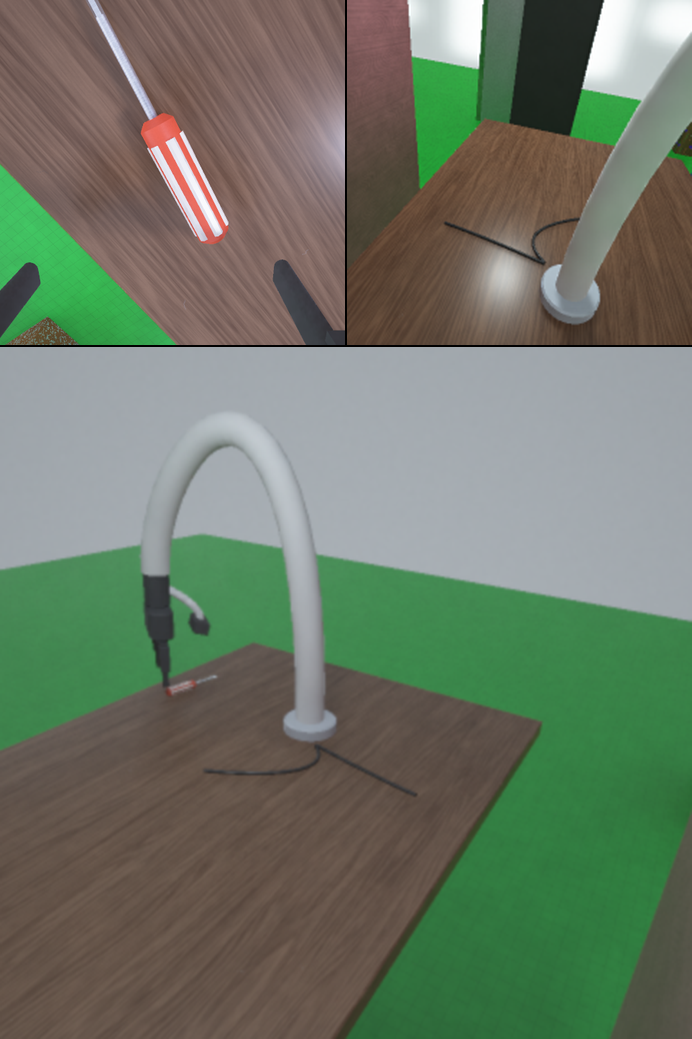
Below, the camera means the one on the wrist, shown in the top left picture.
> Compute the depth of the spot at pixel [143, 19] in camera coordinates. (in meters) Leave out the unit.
0.105
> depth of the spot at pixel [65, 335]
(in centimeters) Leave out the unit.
115.5
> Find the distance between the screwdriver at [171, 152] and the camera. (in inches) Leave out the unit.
4.1
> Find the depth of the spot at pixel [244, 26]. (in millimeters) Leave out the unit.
104
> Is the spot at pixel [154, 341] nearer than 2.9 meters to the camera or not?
yes
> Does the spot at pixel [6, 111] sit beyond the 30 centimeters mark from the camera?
no
